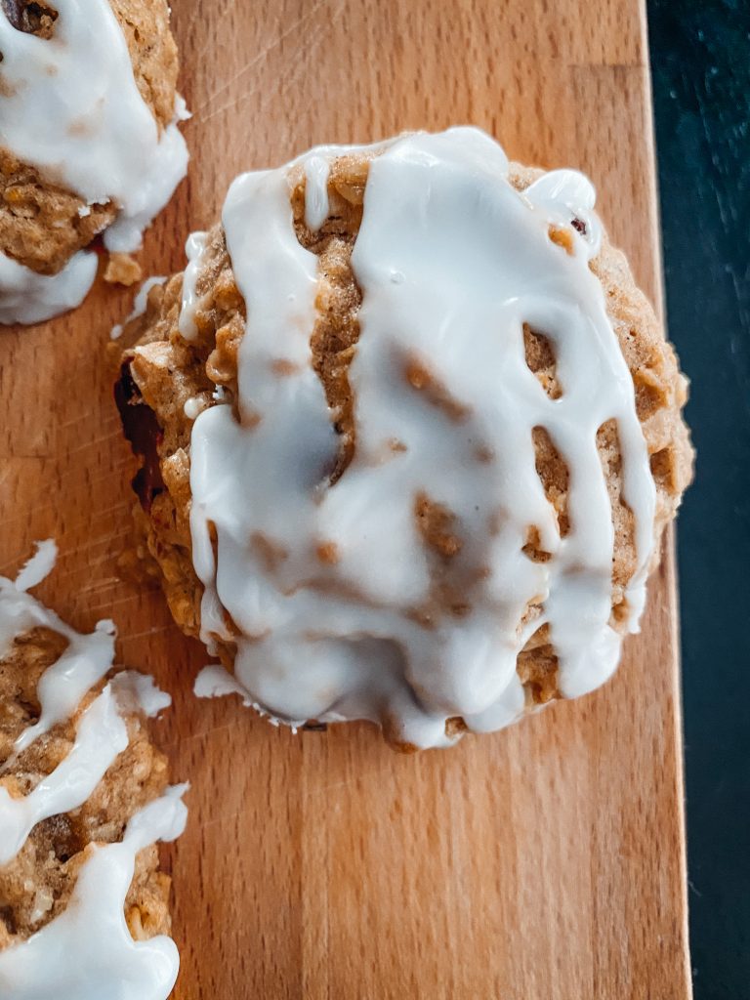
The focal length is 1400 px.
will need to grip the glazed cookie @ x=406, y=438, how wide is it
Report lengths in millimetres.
70 millimetres.
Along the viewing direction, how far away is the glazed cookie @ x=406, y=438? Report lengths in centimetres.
16.0 centimetres.
